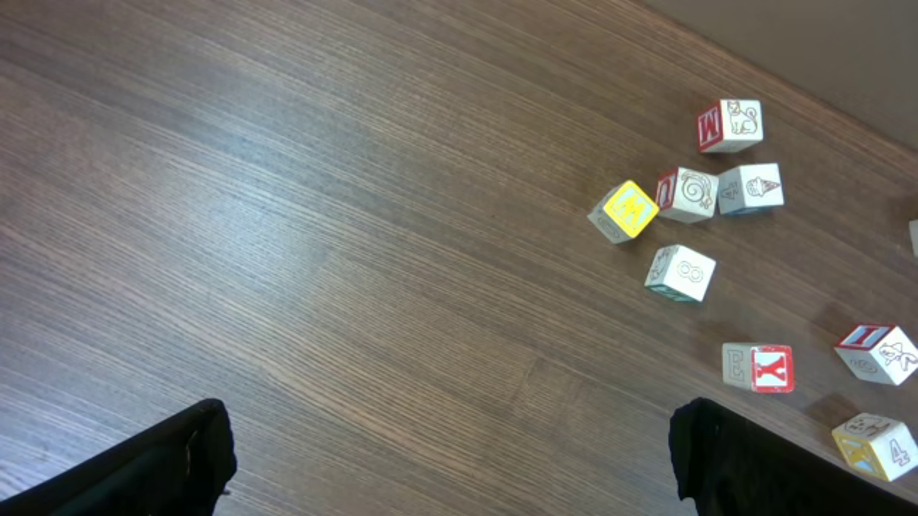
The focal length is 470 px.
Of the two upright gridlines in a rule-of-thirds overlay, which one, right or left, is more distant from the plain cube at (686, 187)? left
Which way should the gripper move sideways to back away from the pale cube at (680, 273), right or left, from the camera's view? left
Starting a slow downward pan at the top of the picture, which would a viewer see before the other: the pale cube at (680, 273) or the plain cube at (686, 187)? the plain cube
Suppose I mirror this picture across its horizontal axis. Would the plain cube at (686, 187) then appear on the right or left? right
